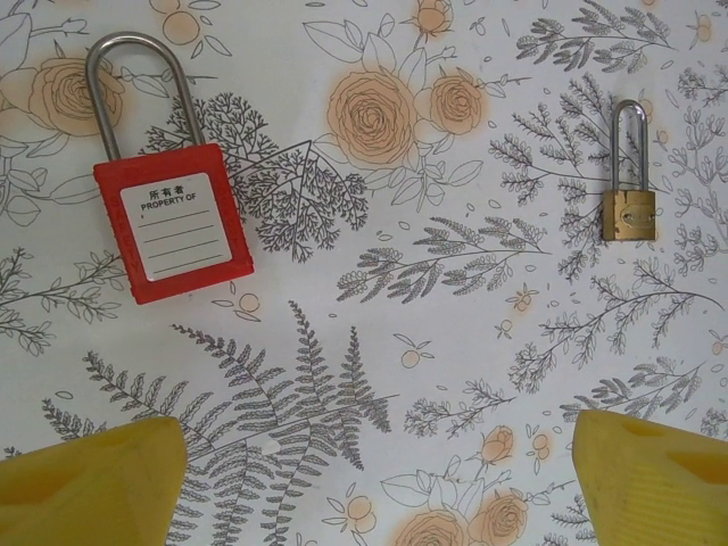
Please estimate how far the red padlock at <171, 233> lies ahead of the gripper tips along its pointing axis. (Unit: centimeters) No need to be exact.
6

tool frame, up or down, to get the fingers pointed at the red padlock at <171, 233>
up

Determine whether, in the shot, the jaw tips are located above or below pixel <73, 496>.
Above.

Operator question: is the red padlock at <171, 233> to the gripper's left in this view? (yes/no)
Yes.

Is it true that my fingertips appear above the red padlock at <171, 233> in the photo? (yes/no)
No.

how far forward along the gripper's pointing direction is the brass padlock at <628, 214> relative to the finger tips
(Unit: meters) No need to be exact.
0.14

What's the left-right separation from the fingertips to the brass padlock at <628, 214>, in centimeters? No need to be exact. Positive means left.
-13

